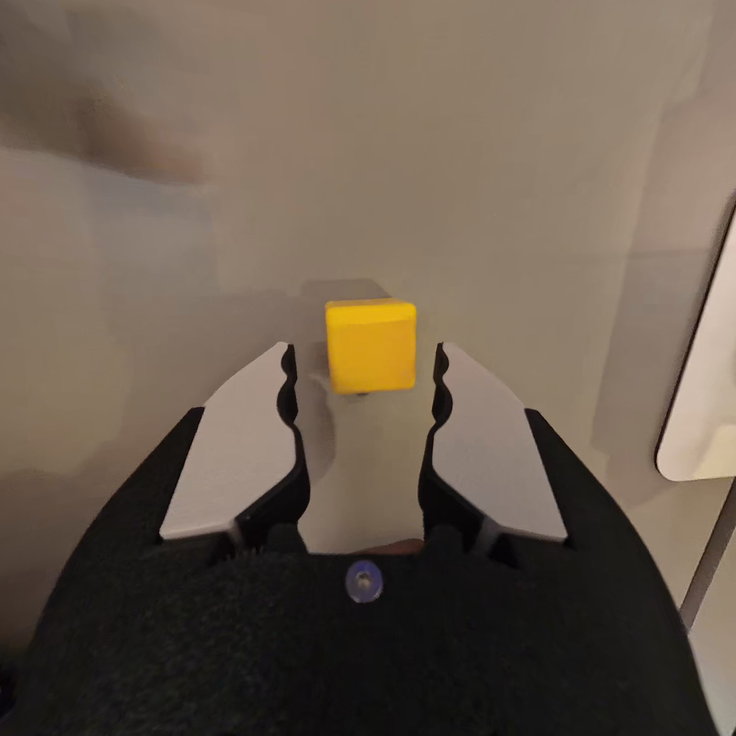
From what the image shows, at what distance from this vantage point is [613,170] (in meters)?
0.178

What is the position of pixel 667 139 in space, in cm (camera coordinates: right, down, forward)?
(17.3, -13.2, 17.8)

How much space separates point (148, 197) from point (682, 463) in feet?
1.321

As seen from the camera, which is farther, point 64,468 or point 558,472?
point 64,468

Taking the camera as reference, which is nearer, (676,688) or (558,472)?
(676,688)

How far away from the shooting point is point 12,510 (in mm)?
180

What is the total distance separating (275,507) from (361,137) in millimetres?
171

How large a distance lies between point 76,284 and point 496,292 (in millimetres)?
226

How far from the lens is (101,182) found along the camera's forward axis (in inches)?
5.65

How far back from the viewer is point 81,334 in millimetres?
160

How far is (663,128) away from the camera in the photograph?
17.6cm

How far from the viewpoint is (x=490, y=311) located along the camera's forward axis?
19.1 centimetres

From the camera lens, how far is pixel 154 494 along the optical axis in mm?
66

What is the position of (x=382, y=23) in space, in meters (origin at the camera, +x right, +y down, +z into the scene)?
(0.007, -0.160, 0.143)

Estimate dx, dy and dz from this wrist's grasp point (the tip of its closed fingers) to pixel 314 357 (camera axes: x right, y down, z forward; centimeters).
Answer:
(-3.1, 0.4, 3.9)

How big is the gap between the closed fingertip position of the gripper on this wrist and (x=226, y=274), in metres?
0.086

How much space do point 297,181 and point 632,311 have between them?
0.738 ft

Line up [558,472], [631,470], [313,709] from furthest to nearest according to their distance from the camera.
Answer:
1. [631,470]
2. [558,472]
3. [313,709]

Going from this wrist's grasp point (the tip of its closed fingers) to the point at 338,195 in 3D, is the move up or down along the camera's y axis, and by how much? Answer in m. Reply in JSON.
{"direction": "up", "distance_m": 0.080}

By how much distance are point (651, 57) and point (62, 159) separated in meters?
0.298

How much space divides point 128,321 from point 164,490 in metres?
0.135

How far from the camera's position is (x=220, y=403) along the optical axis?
9.0 cm

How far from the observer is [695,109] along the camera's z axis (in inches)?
6.91

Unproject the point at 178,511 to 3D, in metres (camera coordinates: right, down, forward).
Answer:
(-0.039, 0.029, 0.063)

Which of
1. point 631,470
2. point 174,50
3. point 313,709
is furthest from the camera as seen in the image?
point 631,470

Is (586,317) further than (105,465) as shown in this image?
Yes

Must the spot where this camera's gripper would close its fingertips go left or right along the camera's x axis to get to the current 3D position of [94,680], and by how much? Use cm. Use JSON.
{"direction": "left", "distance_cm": 3.5}
